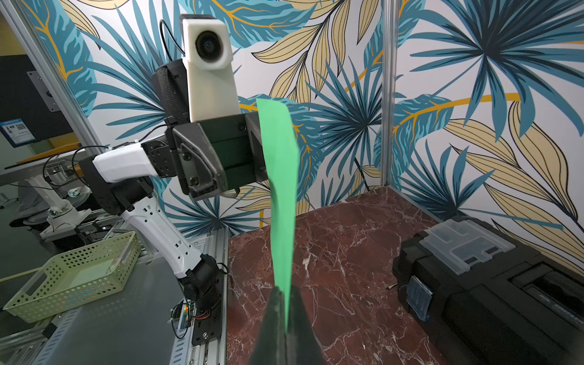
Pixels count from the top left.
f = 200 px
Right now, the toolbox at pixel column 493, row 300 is 389 millimetres from the gripper tips.
